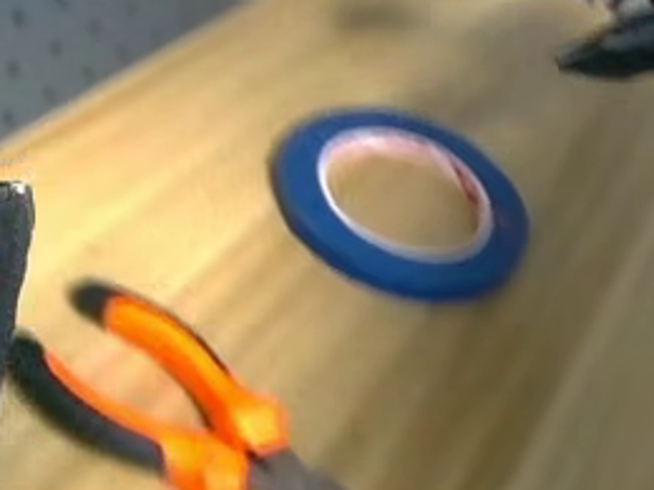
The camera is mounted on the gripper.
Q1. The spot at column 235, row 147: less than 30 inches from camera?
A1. Yes.

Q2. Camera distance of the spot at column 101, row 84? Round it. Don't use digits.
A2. Seventeen inches.

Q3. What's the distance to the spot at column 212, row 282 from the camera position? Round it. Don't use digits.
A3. Fifteen inches.

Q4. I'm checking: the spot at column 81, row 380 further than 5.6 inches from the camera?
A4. Yes.

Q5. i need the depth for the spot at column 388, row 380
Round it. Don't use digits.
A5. Fifteen inches.

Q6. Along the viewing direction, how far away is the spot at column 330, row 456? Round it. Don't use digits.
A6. Fourteen inches.

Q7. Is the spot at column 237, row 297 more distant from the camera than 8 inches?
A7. Yes.

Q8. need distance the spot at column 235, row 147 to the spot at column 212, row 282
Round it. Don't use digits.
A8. Three inches.

